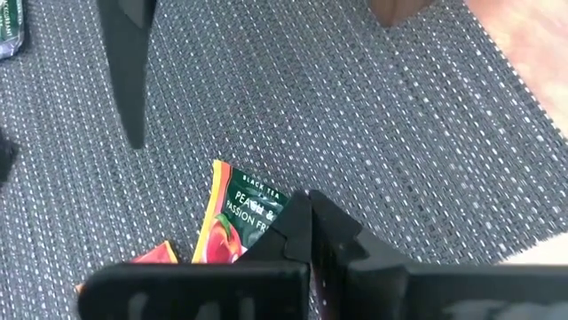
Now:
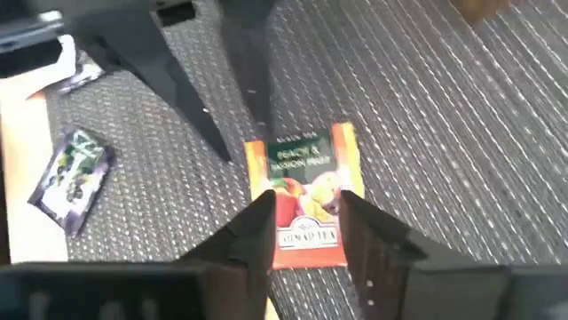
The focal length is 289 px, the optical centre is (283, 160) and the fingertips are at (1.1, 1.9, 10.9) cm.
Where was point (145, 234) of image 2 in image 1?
[51, 240]
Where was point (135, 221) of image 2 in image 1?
[40, 226]
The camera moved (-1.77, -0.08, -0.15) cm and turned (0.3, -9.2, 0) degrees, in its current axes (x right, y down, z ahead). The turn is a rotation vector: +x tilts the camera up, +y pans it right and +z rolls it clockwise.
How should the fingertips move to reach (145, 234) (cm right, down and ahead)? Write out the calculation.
In image 1: (51, 240)
Lens distortion: small
Corrected for the turn = (51, 240) rotated by (-0.3, 9.2, 0) degrees = (119, 233)
Parallax in x = 119 - 145 = -26 px
Pixels from centre = 119 - 283 = -164 px
Depth = (focal length * move right - pixels from centre * move ahead) / parallax = (289 * (-1.77) - (-164) * (-0.15)) / (-26) = (-511.53 - 24.6) / (-26) = -536.13 / (-26) = 20.6 cm
Right of the camera = (x - centre x) * depth / focal length = (145 - 283) * 20.6 / 289 = -9.8 cm
Down from the camera = (y - centre y) * depth / focal length = (234 - 160) * 20.6 / 289 = 5.3 cm
Offset = (right, down, depth) - fingertips = (-9.8, 5.3, 20.6) - (1.1, 1.9, 10.9) = (-10.9, 3.4, 9.7) cm
Would closing now pinch that exact spot? no
